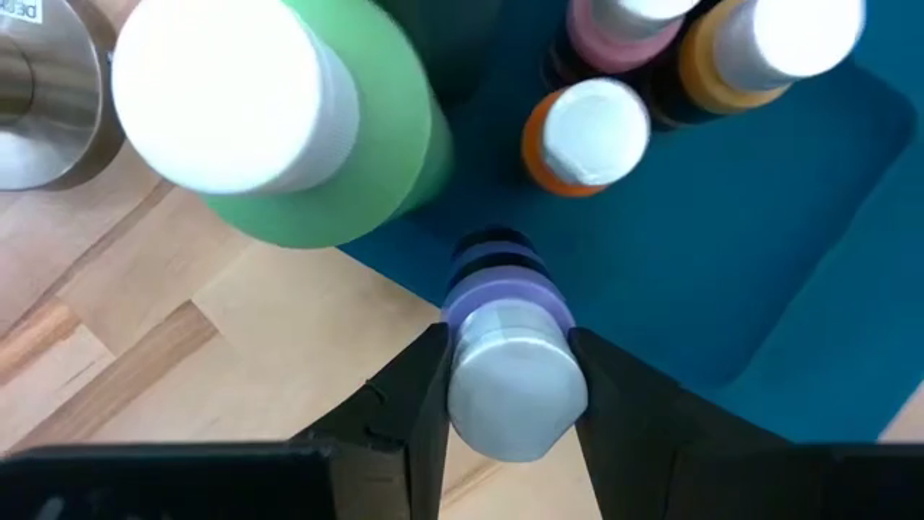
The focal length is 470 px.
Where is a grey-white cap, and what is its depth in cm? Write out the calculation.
Position in the image: (517, 384)
Endpoints: (475, 311), (544, 453)
Size in pixels = √((544 - 475)² + (453 - 311)²) = 158 px
Physical size ≈ 3.1 cm
Depth = focal length × physical size / size in pixels = 470 × 3.1 / 158 = 9.2 cm
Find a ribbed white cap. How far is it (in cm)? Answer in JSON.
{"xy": [784, 38], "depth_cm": 11.3}
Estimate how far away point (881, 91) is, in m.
0.21
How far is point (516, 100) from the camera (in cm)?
21.3
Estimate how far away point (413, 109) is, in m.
0.08
